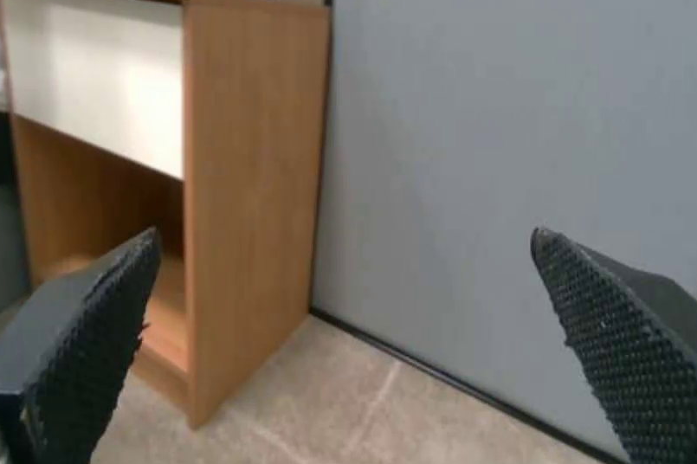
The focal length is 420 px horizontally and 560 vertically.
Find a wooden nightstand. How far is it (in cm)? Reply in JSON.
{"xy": [240, 141], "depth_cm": 58.0}
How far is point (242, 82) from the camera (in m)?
0.56
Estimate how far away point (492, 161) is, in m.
0.64
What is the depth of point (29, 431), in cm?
6.9
